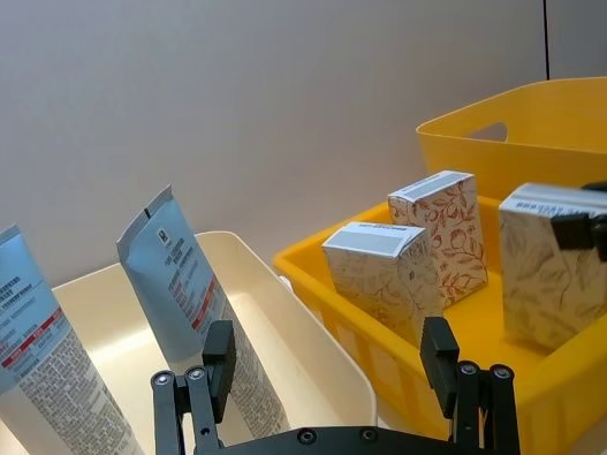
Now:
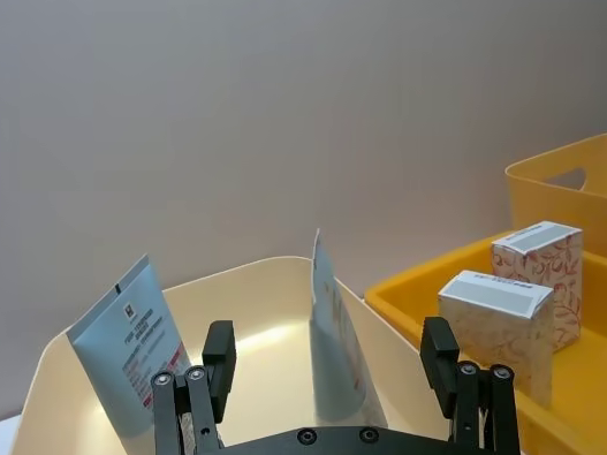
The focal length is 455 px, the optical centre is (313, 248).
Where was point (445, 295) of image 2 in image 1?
[328, 246]
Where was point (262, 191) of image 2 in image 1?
[175, 168]
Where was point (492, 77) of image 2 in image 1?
[401, 38]
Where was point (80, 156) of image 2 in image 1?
out of view
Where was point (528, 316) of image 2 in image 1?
[395, 255]
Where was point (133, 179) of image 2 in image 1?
[39, 165]
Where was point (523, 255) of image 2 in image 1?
[412, 203]
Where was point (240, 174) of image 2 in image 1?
[150, 153]
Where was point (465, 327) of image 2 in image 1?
[350, 276]
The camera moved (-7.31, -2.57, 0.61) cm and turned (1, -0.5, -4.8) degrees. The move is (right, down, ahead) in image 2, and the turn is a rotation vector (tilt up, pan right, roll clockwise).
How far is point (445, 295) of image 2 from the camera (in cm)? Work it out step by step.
Match in image 1: (328, 246)
Lens distortion: small
With the camera's turn undone = (328, 246) rotated by (-1, 0.5, 4.8) degrees = (332, 255)
Shift in x = 332 - 445 = -113 px
Pixels from centre = 332 - 313 = 19 px
Depth = (focal length * move right - pixels from centre * move ahead) / shift = (455 * (-7.31) - 19 * 0.61) / (-113) = (-3326.05 - 11.59) / (-113) = -3337.64 / (-113) = 29.5 cm
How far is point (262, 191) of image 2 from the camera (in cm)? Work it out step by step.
Match in image 1: (175, 168)
Lens distortion: small
With the camera's turn undone = (175, 168) rotated by (-1, 0.5, 4.8) degrees = (187, 165)
Shift in x = 187 - 262 = -75 px
Pixels from centre = 187 - 313 = -126 px
Depth = (focal length * move right - pixels from centre * move ahead) / shift = (455 * (-7.31) - (-126) * 0.61) / (-75) = (-3326.05 - (-76.86)) / (-75) = -3249.19 / (-75) = 43.3 cm
